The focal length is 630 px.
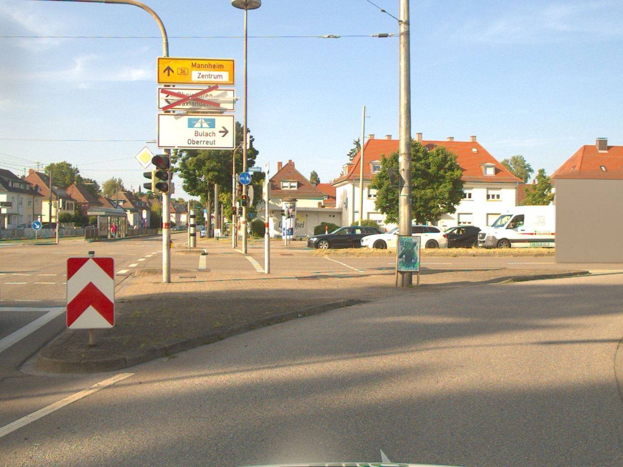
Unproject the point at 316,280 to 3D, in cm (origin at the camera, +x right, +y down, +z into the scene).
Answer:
(15, 123, 1724)

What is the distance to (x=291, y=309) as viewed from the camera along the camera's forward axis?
34.8ft

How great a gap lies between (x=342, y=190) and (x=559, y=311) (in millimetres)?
63575

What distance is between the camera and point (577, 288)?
54.5 ft

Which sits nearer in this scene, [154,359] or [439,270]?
[154,359]

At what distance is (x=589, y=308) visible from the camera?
12.7m

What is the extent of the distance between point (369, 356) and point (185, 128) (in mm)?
10175

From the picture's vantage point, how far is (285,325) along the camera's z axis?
9.58m

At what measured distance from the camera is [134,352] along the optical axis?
273 inches

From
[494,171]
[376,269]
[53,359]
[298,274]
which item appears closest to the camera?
[53,359]

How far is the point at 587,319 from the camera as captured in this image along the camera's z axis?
11.1 meters

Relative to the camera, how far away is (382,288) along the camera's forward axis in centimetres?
1545

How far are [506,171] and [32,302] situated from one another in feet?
227

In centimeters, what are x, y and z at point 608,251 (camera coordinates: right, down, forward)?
(1474, 84, 3088)

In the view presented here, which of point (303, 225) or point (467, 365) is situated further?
point (303, 225)

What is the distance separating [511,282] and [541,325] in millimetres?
7752

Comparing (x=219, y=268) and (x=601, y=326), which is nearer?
(x=601, y=326)

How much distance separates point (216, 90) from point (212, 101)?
0.97ft

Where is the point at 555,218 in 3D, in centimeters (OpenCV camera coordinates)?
(1401, -85, 3583)

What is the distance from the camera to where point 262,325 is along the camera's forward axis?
9466 millimetres

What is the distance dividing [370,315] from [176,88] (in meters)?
8.30

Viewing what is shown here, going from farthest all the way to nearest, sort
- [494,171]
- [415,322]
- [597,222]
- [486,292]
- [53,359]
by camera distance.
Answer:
[494,171], [597,222], [486,292], [415,322], [53,359]

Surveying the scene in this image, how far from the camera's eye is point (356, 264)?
24.9 meters
